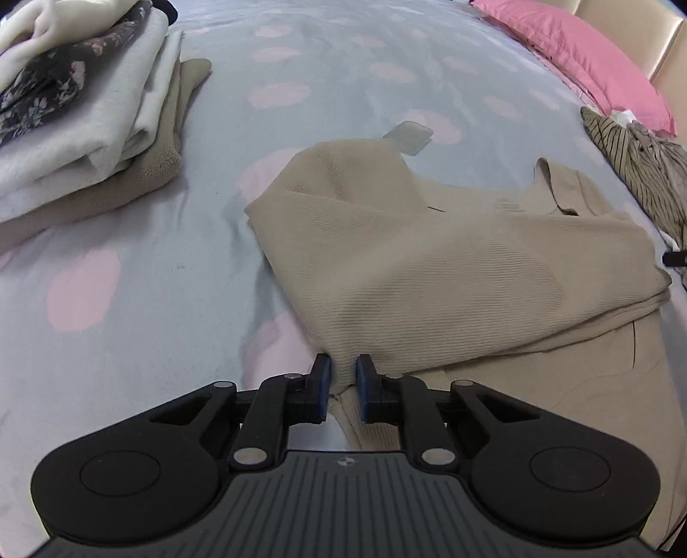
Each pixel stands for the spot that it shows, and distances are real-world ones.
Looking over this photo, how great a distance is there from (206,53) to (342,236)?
17.58 inches

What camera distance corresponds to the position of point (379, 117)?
31.0cm

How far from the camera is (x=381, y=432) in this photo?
0.501ft

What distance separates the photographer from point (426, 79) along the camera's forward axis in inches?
15.29

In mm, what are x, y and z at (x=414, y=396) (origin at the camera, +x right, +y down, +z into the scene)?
(20, 33, 87)

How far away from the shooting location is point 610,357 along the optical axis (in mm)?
196

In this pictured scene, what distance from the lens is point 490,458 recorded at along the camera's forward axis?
54mm

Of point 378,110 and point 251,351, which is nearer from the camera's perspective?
point 251,351

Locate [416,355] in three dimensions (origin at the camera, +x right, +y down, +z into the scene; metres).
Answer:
(0.038, 0.039, 0.165)

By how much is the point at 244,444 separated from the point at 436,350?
5.02 inches

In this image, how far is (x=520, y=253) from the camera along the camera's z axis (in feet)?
0.61

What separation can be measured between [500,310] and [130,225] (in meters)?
0.27

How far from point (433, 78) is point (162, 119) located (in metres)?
0.39

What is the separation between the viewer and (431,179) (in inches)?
10.59

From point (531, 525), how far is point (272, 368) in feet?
0.52

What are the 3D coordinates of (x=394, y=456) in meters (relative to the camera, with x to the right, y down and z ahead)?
(0.010, 0.036, 0.059)

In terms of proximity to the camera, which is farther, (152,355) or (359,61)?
(359,61)

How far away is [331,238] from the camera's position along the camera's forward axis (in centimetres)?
19.2

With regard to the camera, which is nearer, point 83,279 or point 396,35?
point 83,279

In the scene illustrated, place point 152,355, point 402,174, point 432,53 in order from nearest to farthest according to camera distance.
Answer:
point 152,355 < point 402,174 < point 432,53

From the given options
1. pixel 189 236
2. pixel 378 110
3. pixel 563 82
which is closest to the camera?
pixel 189 236

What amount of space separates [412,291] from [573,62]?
972 millimetres

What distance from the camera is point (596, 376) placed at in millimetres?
186
